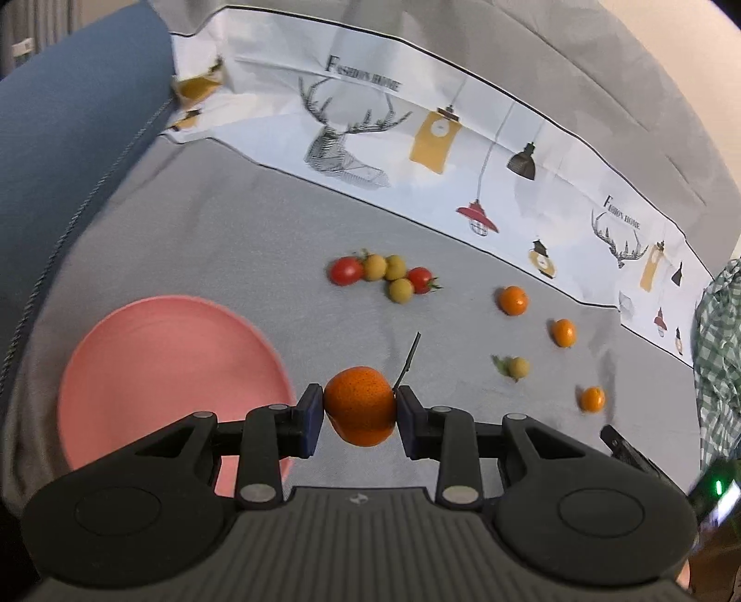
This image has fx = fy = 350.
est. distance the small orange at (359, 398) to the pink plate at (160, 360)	0.20 metres.
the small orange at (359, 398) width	0.03 metres.
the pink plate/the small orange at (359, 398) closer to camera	The small orange.
